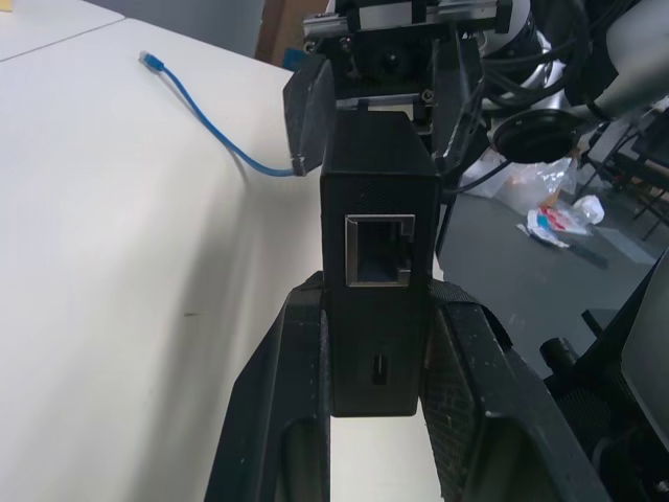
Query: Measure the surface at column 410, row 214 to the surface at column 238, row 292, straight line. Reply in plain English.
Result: Close to 16.9 cm.
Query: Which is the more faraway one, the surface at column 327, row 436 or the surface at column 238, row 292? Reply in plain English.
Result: The surface at column 238, row 292 is further away.
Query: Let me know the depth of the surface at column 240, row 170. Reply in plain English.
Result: Somewhere near 32.5 cm.
